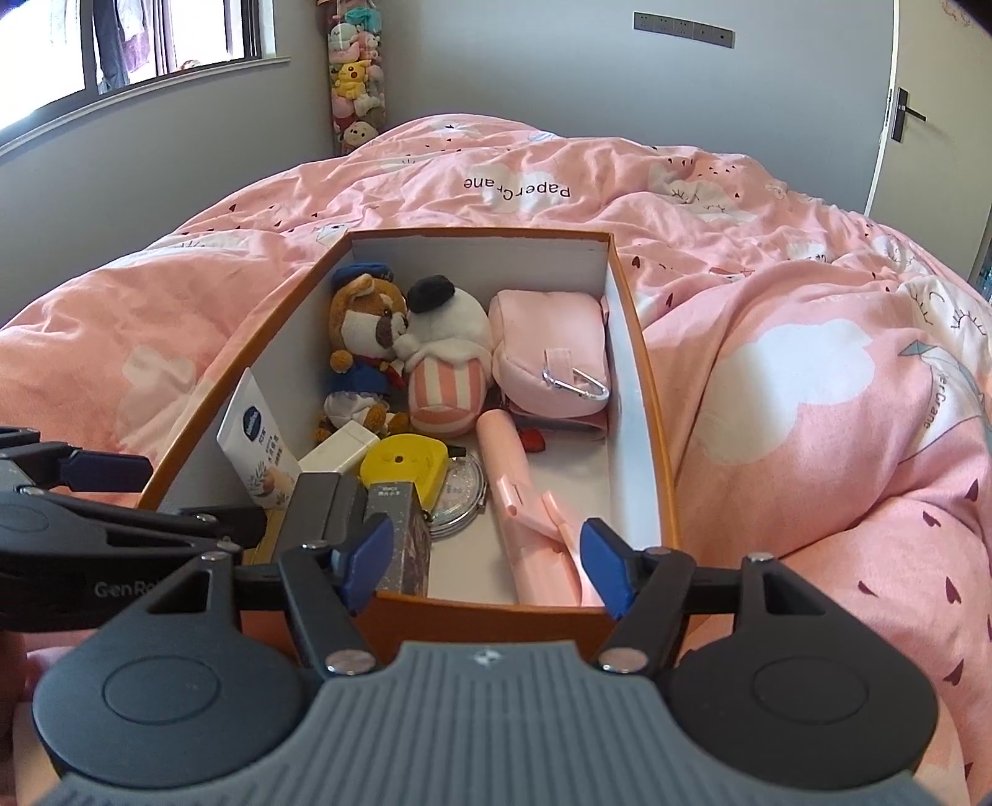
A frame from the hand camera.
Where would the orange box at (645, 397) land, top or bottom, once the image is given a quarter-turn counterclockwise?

top

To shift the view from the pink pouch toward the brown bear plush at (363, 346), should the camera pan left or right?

left

